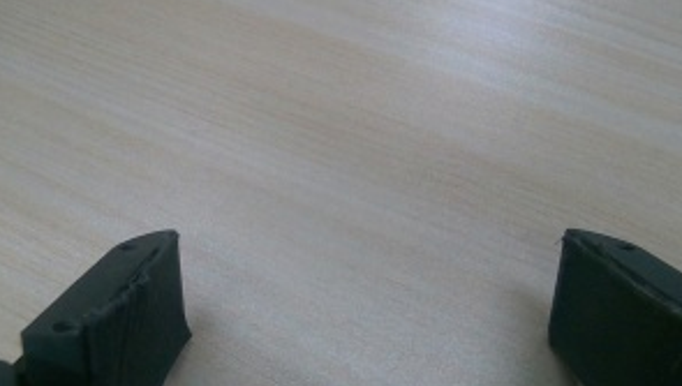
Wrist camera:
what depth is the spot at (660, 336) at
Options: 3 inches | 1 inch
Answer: 3 inches
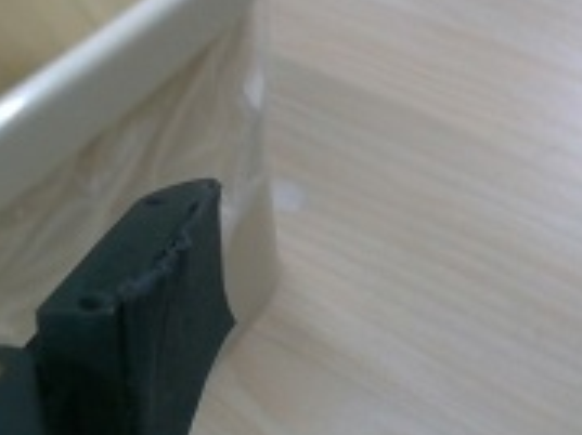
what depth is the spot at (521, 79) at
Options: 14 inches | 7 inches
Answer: 14 inches
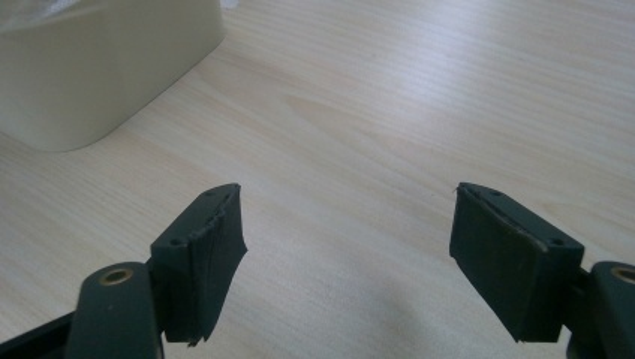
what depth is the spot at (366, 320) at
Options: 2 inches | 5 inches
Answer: 5 inches
